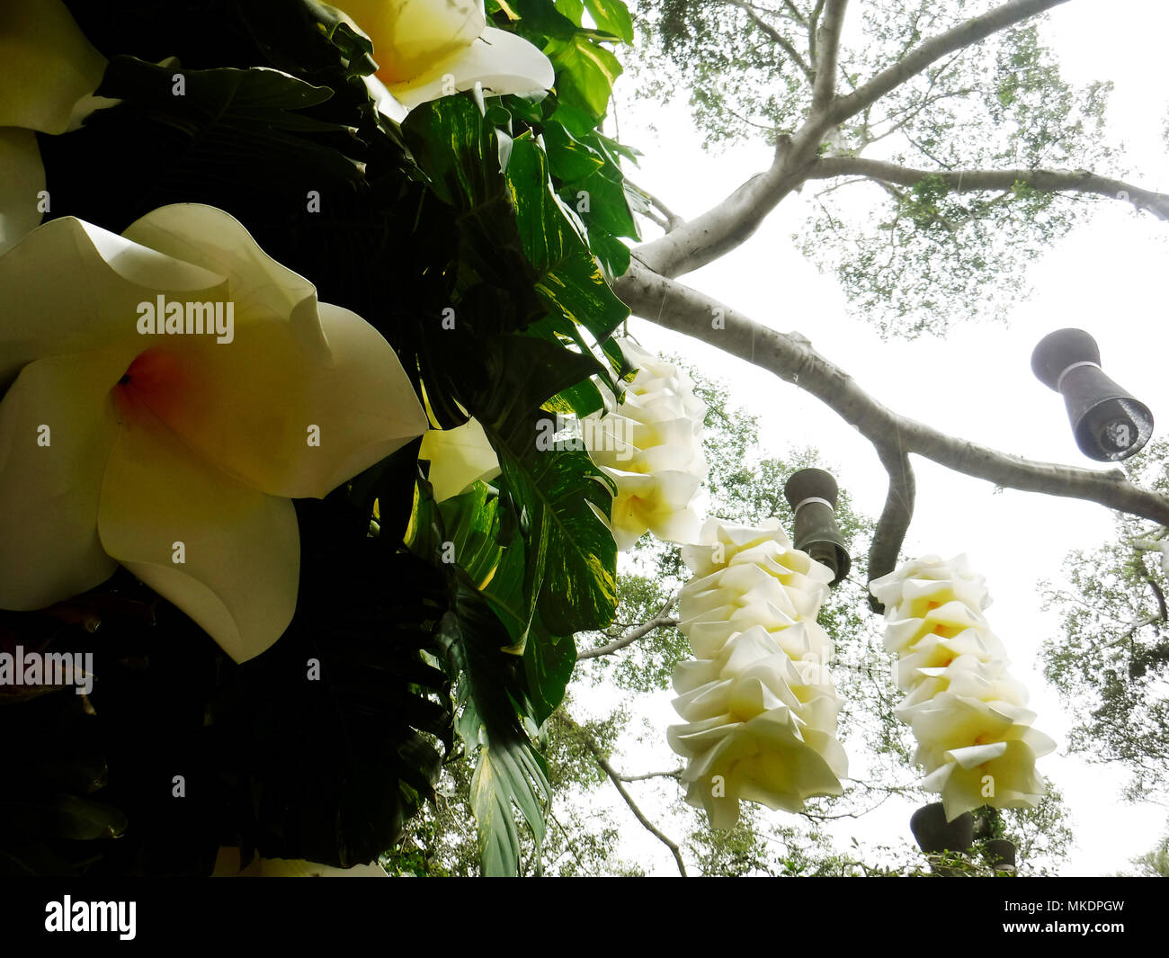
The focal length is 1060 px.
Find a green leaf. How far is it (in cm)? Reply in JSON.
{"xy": [494, 732], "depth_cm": 156.6}
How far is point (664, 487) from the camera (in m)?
1.715
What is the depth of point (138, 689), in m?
1.135
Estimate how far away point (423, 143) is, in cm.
123.6
